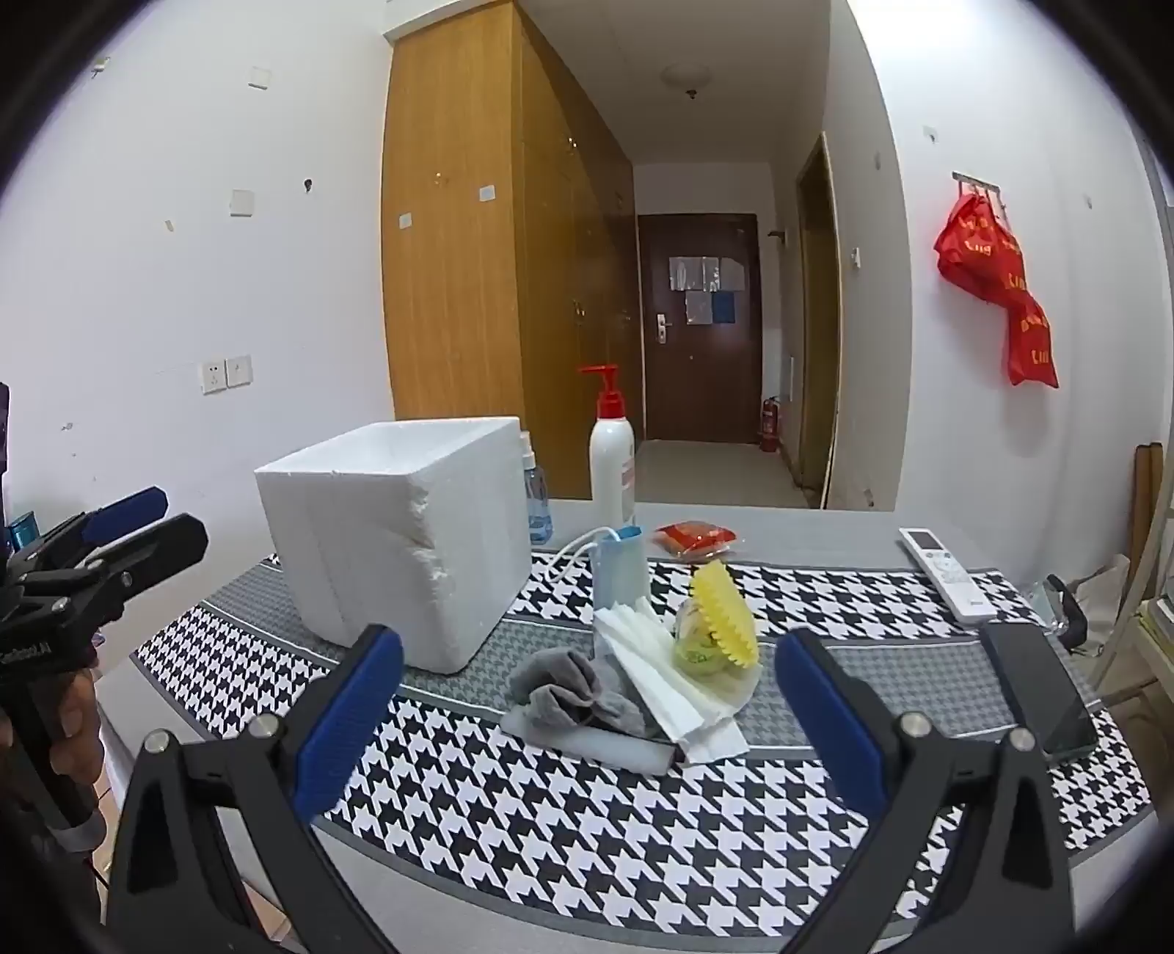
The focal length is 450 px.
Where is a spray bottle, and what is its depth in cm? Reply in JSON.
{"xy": [613, 442], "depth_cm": 43.1}
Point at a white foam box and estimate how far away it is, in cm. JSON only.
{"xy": [397, 525], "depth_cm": 26.7}
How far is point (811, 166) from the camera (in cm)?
168.2
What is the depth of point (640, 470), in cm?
320.4
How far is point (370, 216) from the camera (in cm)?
133.7
